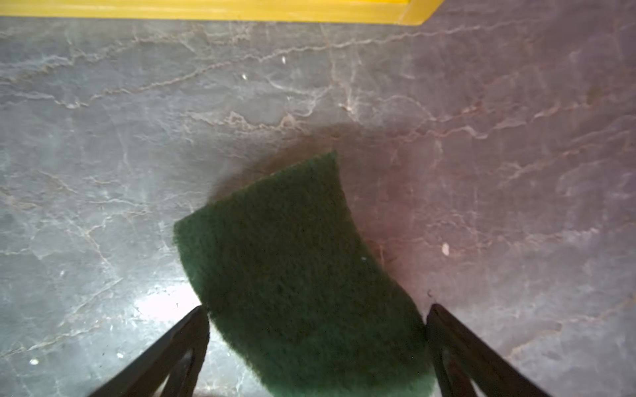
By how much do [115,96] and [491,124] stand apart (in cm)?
16.8

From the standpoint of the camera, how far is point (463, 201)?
11.0cm

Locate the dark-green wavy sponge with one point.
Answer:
(292, 275)

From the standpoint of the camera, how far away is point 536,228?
0.11 m

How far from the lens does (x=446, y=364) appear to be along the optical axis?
0.270 feet

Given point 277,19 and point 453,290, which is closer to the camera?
point 277,19

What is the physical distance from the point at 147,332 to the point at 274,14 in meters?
0.14

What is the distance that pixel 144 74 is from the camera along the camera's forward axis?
94 millimetres

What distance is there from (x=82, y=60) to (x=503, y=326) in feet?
0.76

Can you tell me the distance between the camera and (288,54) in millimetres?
97

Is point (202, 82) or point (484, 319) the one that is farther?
point (484, 319)

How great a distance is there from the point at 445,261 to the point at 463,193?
0.109ft

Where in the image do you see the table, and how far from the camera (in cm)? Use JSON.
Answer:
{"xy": [103, 137], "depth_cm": 9.5}

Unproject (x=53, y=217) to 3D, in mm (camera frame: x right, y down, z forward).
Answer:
(-114, 10, 98)

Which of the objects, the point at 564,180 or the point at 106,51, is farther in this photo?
the point at 564,180

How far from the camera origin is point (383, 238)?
109mm

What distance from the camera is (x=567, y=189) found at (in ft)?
0.37

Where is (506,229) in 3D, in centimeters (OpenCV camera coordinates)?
(9.7, 1.7, 11.3)

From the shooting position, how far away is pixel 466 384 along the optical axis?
78 mm
